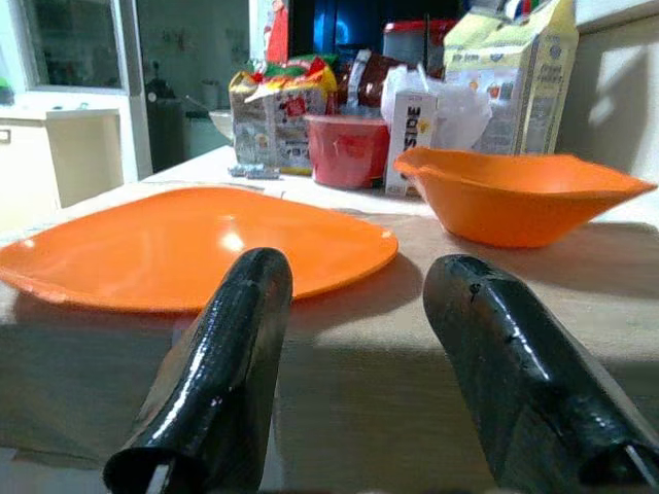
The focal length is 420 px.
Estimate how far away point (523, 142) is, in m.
0.488
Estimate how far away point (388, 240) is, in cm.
27.6
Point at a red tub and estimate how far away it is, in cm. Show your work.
Position in the image: (348, 146)
Opposite edges: (309, 151), (387, 151)
Size in pixels = 387 − 309 = 78 px
Real size ≈ 10.0 cm
Distance from the camera = focal length × real size ÷ size in pixels = 420 × 10.0 ÷ 78 = 53.8 cm
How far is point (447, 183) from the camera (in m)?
0.289
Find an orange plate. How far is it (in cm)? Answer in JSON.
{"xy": [147, 275], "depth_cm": 22.9}
